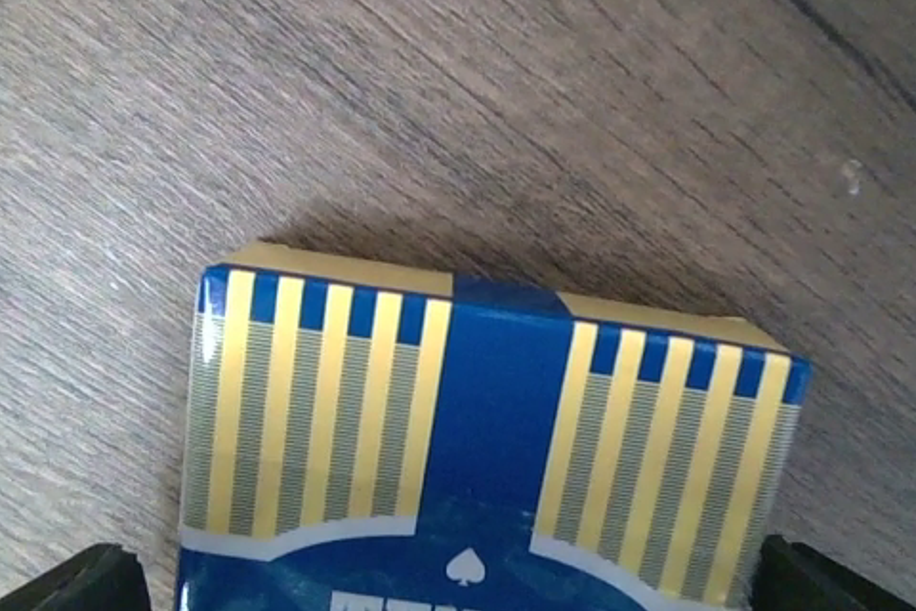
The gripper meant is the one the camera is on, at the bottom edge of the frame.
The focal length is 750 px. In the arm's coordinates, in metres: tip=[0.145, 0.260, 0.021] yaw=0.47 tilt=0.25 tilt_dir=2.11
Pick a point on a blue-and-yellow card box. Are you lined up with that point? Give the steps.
Blue-and-yellow card box: at (474, 506)
Where the gripper would land: (447, 589)
Offset right in the image ≈ 0.003 m
Offset up in the image ≈ 0.017 m
Image right, in the arm's axes = (cos(yaw), sin(yaw)) = (cos(0.47), sin(0.47)) = (0.892, 0.453)
Image up, in the arm's axes = (-sin(yaw), cos(yaw)) = (-0.453, 0.892)
Move = offset right × image right + offset up × image up = 0.003 × (0.892, 0.453) + 0.017 × (-0.453, 0.892) = (-0.005, 0.017) m
Target = tip + move = (0.145, 0.260) + (-0.005, 0.017) = (0.140, 0.277) m
Distance to move = √((-0.005)² + 0.017²) = 0.018 m
Lined up (within 0.02 m)? 0.018 < 0.02, so yes
